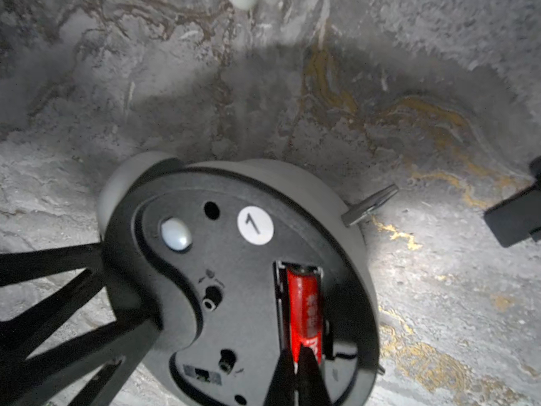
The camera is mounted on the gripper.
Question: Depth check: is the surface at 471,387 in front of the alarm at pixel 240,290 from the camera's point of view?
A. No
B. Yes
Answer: A

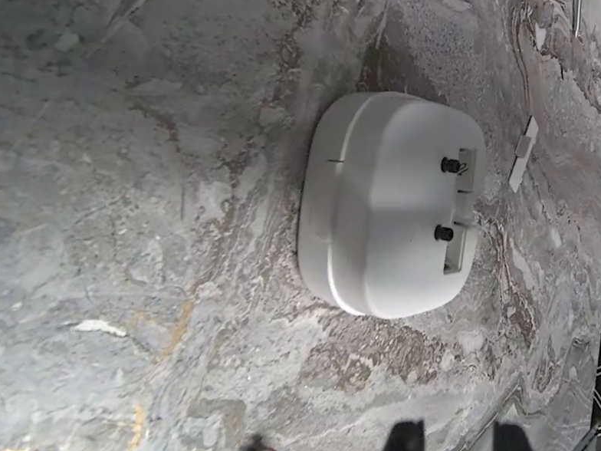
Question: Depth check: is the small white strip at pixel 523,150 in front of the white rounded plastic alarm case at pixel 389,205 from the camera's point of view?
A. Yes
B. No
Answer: B

